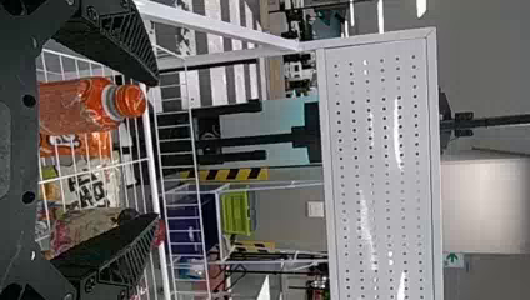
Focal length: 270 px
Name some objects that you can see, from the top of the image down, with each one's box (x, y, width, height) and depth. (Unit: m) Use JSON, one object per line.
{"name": "orange plastic bottle", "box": [39, 78, 107, 58], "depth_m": 0.300}
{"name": "snack package", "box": [40, 131, 72, 27], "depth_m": 0.485}
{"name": "snack package", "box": [39, 154, 82, 56], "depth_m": 0.516}
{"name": "green plastic basket", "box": [221, 191, 34, 45], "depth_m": 1.964}
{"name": "snack package", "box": [50, 208, 74, 50], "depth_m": 0.324}

